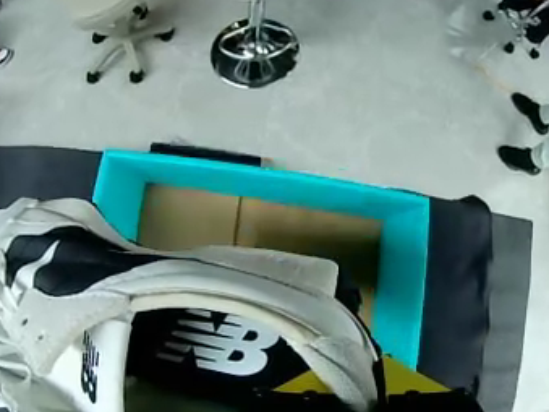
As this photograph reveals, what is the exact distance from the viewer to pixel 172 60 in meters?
1.348

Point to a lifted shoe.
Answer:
[146,338]

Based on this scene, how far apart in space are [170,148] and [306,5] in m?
0.931

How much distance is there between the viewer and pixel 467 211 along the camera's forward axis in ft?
1.642

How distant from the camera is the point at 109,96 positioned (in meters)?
1.308

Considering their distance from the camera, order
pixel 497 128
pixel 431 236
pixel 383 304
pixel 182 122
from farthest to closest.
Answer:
1. pixel 497 128
2. pixel 182 122
3. pixel 431 236
4. pixel 383 304

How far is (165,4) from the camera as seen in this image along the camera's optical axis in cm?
139.8

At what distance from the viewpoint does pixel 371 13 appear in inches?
57.37

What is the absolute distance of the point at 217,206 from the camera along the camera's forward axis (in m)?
0.474

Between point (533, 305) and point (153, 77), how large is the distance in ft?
6.770

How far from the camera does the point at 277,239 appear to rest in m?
0.472

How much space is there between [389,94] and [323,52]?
0.351 m

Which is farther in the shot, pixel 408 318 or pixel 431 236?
pixel 431 236

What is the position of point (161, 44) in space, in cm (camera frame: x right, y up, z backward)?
(-54.8, 71.2, -135.9)

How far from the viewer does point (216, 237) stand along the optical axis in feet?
1.533

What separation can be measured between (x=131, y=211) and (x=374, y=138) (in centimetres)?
112.4

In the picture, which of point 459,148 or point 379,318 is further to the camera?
point 459,148

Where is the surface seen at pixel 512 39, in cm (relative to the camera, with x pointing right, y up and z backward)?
(131.7, 104.2, -147.7)
